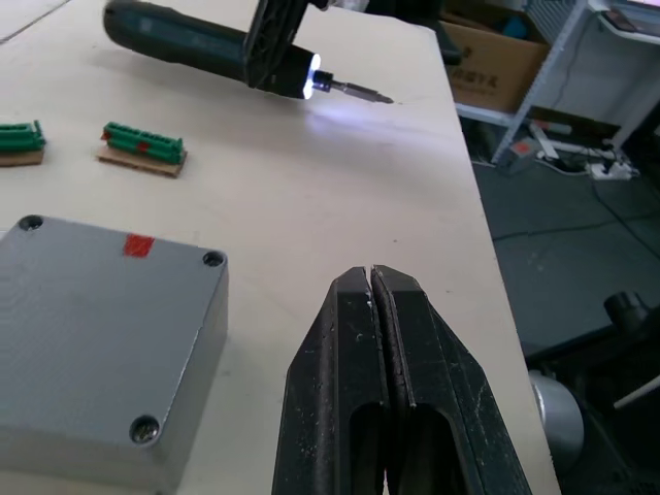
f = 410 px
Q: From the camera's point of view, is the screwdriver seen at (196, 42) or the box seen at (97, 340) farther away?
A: screwdriver
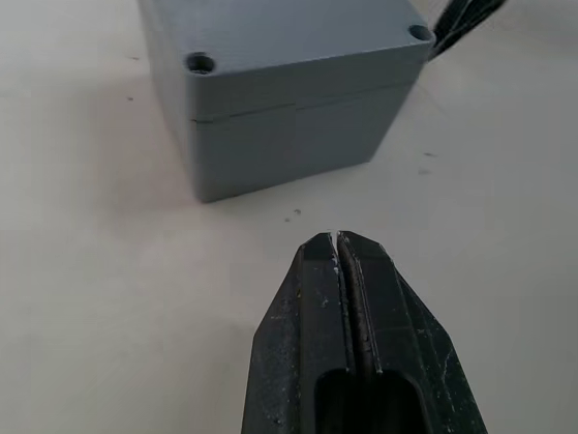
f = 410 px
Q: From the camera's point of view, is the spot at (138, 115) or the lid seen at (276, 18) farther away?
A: spot at (138, 115)
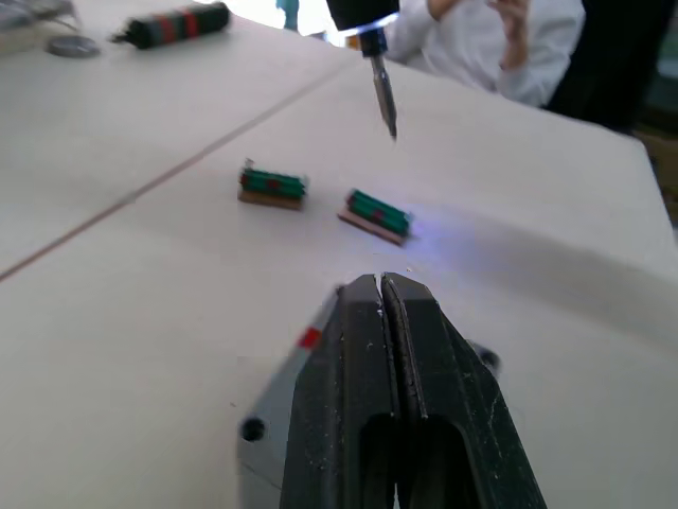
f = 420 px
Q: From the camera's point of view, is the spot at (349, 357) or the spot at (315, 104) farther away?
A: spot at (315, 104)
